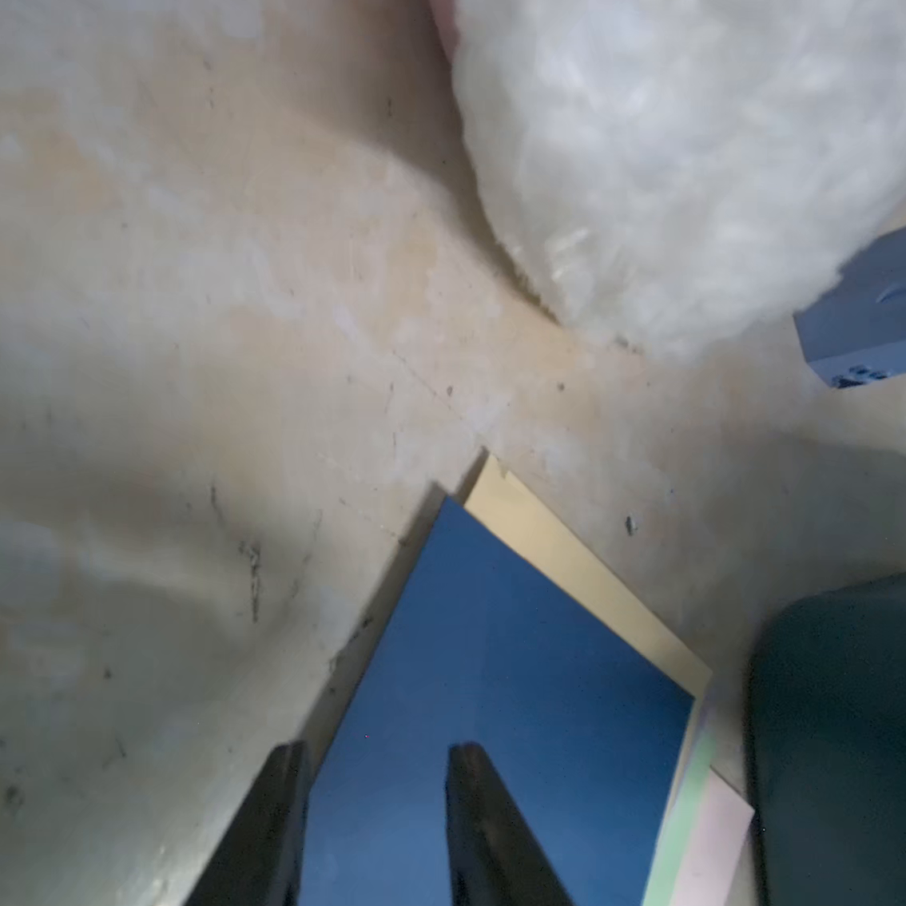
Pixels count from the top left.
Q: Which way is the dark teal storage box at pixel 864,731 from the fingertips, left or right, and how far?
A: right: 5.9 in
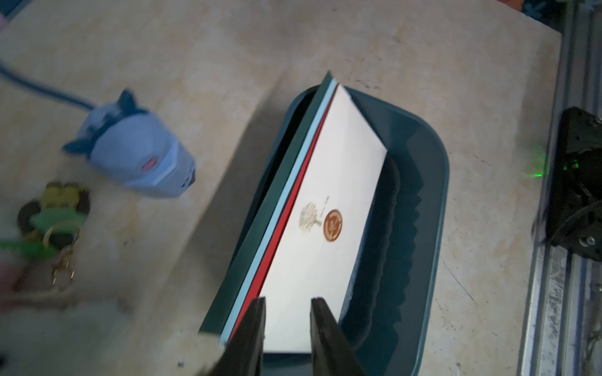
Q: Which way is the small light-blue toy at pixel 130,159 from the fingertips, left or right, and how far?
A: left: 4.6 in
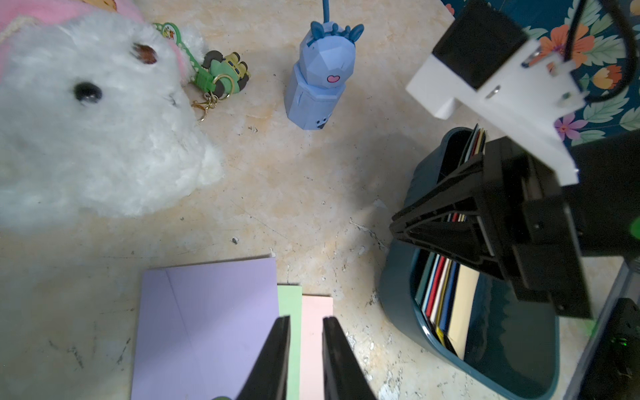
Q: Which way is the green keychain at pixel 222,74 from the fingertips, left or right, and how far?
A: left: 3.8 in
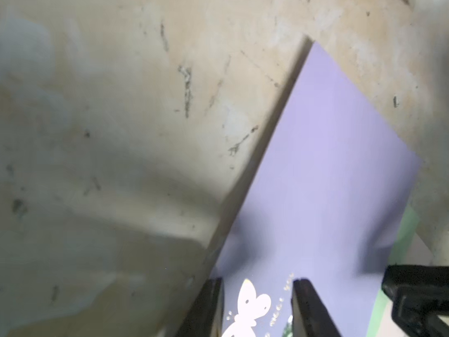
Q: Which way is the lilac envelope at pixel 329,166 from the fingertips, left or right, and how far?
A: right: 1.3 in
